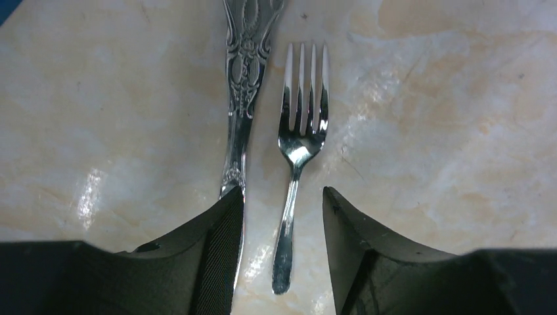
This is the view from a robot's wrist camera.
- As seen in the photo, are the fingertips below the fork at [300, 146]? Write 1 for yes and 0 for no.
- 1.
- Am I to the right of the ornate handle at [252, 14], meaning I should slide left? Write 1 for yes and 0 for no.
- 1
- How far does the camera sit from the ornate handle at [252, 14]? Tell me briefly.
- Close to 119 mm.
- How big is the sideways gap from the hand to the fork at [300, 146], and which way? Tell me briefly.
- 9 mm right.
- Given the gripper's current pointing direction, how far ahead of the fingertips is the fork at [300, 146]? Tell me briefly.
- 18 mm from the fingertips.
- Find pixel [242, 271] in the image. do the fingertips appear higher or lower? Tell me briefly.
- The fingertips are higher in the image.
